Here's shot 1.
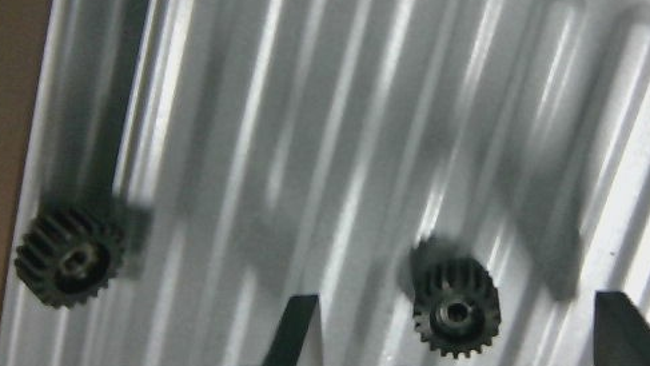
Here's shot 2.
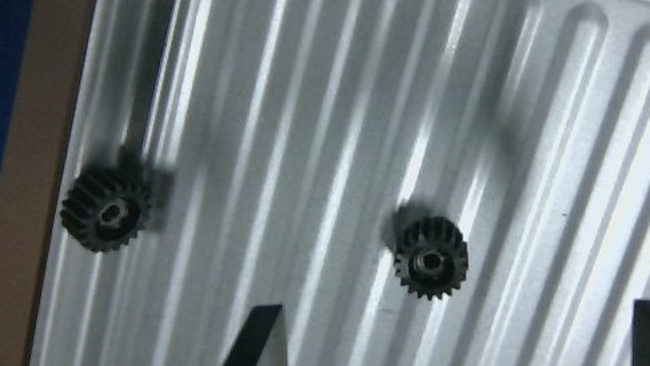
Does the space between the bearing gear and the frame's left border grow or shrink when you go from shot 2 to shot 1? Shrink
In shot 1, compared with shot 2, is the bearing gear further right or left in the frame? Left
